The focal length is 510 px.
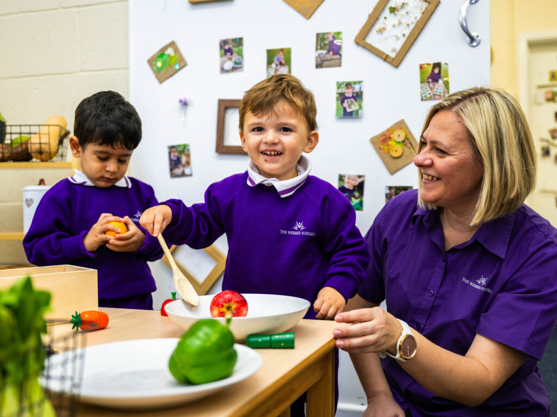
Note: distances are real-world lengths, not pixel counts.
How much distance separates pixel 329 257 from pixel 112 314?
21.6 inches

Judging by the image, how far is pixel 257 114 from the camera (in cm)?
131

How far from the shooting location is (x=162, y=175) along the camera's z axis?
79.4 inches

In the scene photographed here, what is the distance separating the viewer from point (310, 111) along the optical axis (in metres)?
1.37

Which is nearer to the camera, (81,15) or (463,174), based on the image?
(463,174)

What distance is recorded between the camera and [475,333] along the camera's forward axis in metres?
1.08

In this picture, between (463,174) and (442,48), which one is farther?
(442,48)

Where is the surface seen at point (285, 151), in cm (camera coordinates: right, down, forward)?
(2, -15, 130)

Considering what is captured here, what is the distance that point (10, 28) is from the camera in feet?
7.59

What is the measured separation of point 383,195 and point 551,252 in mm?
774

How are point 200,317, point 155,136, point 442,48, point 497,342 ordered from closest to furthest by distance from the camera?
point 200,317
point 497,342
point 442,48
point 155,136

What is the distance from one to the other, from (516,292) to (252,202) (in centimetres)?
65

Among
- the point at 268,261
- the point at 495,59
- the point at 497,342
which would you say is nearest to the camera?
the point at 497,342

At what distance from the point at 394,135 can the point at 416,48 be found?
0.99 ft

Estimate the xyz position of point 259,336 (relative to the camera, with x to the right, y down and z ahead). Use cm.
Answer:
(-3, 20, 79)

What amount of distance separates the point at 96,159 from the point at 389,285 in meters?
0.89

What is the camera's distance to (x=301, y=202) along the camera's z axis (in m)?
1.30

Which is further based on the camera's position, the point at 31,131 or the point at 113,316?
the point at 31,131

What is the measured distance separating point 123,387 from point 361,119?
140 cm

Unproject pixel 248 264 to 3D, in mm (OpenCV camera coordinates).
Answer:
(-75, 142, 1283)

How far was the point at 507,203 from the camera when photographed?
1118 millimetres

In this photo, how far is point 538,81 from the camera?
4.25 m

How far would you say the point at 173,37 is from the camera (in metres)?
2.01
